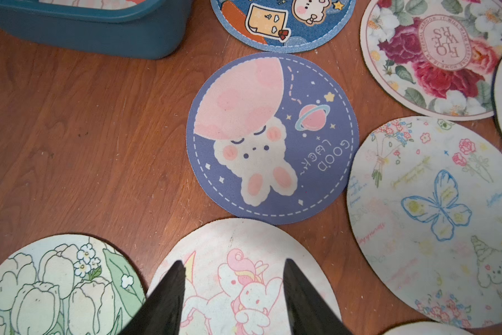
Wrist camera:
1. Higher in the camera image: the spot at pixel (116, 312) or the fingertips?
the fingertips
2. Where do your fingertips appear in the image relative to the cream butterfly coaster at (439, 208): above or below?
below
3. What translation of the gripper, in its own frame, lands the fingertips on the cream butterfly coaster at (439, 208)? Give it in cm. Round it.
19cm to the right, 3cm down and 8cm forward
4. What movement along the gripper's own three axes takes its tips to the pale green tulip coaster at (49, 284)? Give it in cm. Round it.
18cm to the left, 8cm down and 5cm forward
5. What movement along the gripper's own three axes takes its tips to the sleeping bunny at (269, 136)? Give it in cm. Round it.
3cm to the right, 3cm up and 13cm forward
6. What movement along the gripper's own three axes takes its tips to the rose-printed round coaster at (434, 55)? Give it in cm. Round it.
22cm to the right, 10cm up and 18cm forward
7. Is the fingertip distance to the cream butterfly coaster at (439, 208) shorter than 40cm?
yes
